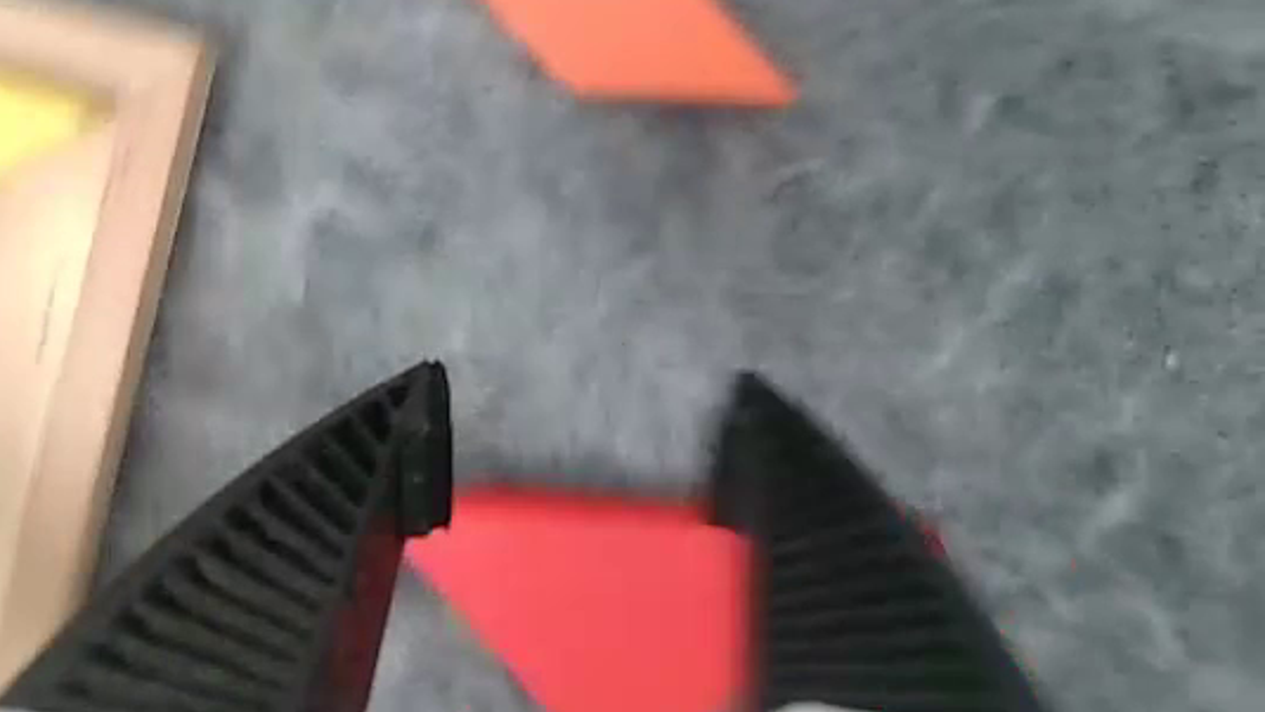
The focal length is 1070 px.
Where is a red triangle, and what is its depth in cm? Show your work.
Location: (592, 611)
Endpoints: (516, 677), (696, 507)
Apparent size = sqrt((696 - 516)^2 + (677 - 507)^2) = 248 px
Actual size ≈ 4.1 cm
Distance = focal length * actual size / apparent size = 1070 * 4.1 / 248 = 17.7 cm
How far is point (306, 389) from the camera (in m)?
0.18
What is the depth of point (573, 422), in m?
0.18
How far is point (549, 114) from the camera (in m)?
0.17
